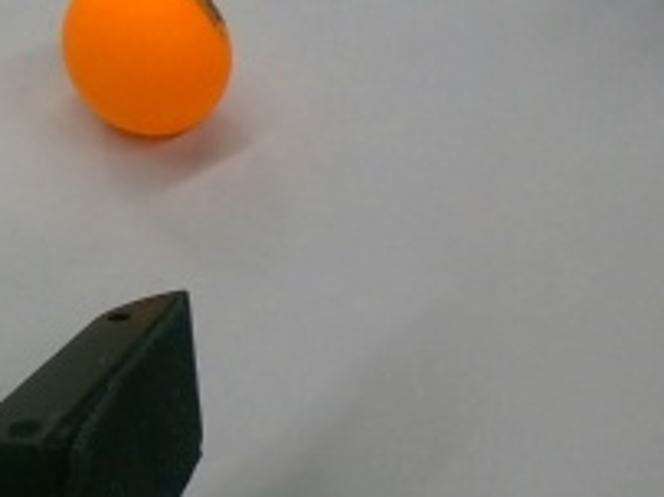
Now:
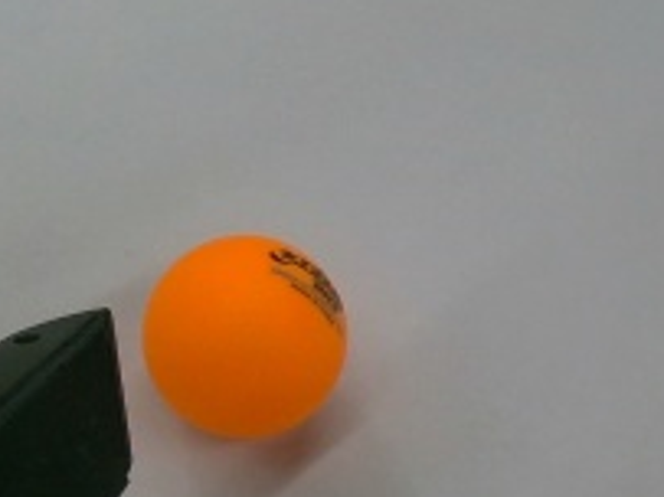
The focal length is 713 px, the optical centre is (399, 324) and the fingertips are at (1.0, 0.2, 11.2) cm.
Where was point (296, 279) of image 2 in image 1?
out of view
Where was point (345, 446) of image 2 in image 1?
[238, 159]
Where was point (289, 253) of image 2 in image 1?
out of view
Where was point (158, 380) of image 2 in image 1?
[80, 83]
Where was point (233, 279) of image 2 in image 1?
out of view
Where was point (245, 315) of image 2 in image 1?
[148, 23]
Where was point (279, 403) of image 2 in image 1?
[178, 104]
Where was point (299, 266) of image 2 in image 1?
out of view
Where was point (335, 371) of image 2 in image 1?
[223, 77]
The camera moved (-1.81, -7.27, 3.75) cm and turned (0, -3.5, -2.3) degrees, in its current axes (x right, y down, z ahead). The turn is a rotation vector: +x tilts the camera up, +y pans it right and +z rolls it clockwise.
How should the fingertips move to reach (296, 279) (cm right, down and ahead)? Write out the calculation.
Same point in image 1: out of view, so can't triangulate
Estimated depth ≈ 13.2 cm
Right of the camera = (x - centre x) × depth / focal length = (296 - 399) × 13.2 / 713 = -1.9 cm
Down from the camera = (y - centre y) × depth / focal length = (279 - 324) × 13.2 / 713 = -0.8 cm
Offset = (right, down, depth) - fingertips = (-1.9, -0.8, 13.2) - (1.0, 0.2, 11.2) = (-2.9, -1.0, 2.0) cm
Would the fingertips close on that exact spot? no
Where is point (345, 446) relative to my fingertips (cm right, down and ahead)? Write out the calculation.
Same point in image 1: (238, 159)
Lens distortion: small
Without the rotation = (238, 159) rotated by (0, 3.5, 2.3) degrees = (290, 156)
Disparity in y = 156 - 446 = -290 px
Pixels from centre = 156 - 324 = -168 px
Depth = (focal length × move down - pixels from centre × move ahead) / disparity = (713 × (-7.27) - (-168) × 3.75) / (-290) = (-5183.51 - (-630)) / (-290) = -4553.51 / (-290) = 15.7 cm
Right of the camera = (x - centre x) × depth / focal length = (345 - 399) × 15.7 / 713 = -1.2 cm
Down from the camera = (y - centre y) × depth / focal length = (446 - 324) × 15.7 / 713 = 2.7 cm
Offset = (right, down, depth) - fingertips = (-1.2, 2.7, 15.7) - (1.0, 0.2, 11.2) = (-2.2, 2.5, 4.5) cm
Would the fingertips close on that exact spot? no
